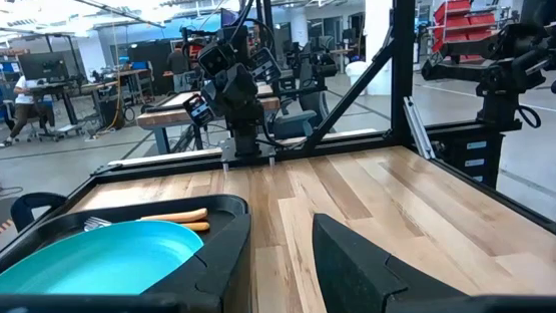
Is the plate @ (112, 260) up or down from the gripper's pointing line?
down
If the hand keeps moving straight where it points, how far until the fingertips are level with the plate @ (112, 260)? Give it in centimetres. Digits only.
27.4
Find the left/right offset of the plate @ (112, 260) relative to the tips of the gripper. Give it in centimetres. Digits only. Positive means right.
-20.6
